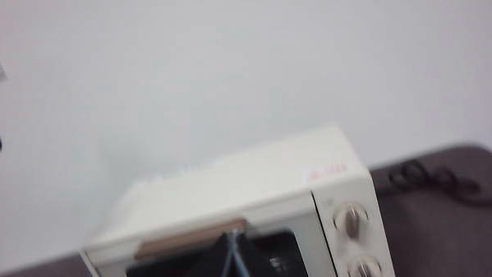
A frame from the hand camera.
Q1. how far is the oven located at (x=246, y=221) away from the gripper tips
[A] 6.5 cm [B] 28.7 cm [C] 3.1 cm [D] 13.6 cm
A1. B

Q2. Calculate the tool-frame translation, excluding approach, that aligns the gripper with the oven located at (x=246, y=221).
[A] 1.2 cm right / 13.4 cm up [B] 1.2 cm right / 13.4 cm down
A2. B

